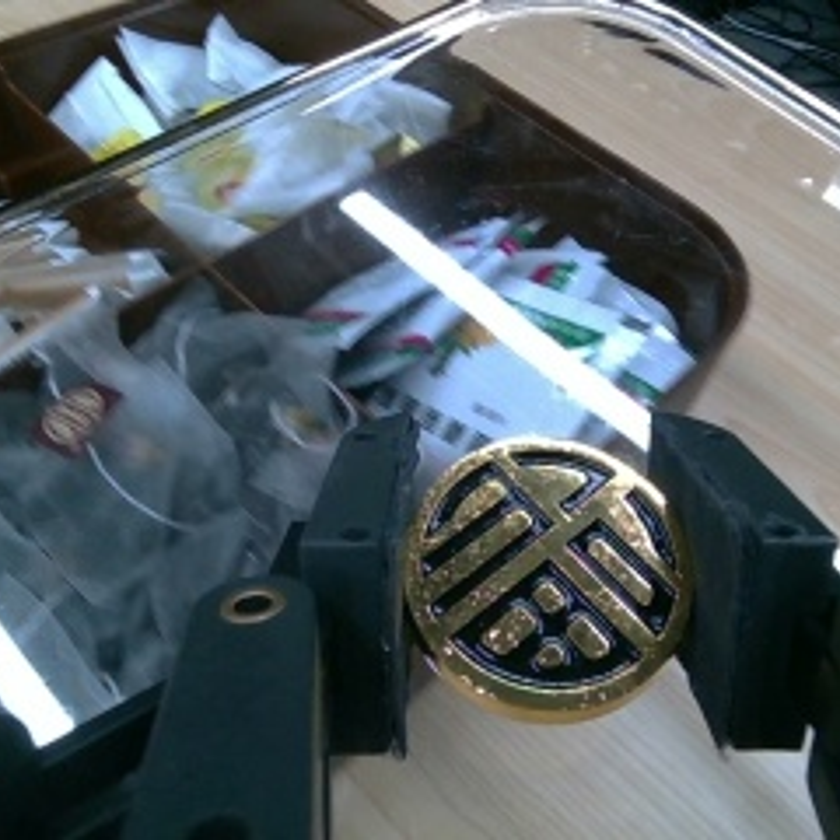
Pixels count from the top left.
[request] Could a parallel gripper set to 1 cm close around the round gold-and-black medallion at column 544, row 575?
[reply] No
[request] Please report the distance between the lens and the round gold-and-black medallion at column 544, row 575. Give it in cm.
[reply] 8.3 cm
